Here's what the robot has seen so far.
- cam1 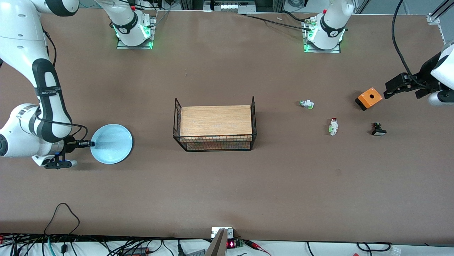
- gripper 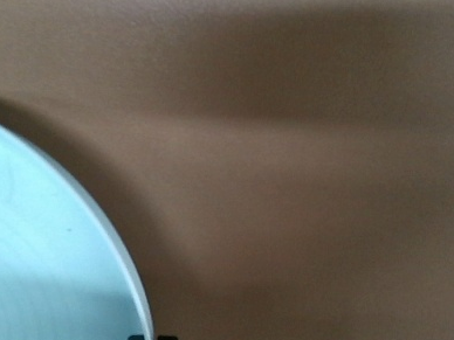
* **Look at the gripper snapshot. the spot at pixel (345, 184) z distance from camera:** 5.8 in
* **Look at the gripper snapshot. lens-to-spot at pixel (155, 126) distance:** 5.9 in
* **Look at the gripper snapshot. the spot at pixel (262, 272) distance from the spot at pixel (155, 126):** 2.5 in
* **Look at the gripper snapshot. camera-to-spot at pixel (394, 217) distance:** 5.9 in
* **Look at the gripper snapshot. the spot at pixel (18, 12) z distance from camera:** 5.6 in
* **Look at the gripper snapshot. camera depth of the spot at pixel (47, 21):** 5.6 in
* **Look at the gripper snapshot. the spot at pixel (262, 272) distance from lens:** 6.3 in
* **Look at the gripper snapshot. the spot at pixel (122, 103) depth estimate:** 5.8 in
